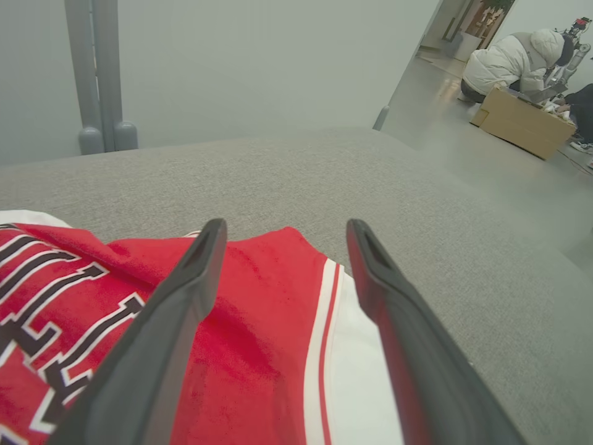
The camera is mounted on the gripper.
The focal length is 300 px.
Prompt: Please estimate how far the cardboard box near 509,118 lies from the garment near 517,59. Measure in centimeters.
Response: 41.0 cm

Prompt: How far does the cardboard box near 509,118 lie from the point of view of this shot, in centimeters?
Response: 202.6 cm

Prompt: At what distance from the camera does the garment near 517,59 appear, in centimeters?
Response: 200.2 cm

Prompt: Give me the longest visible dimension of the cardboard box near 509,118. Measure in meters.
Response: 0.606 m

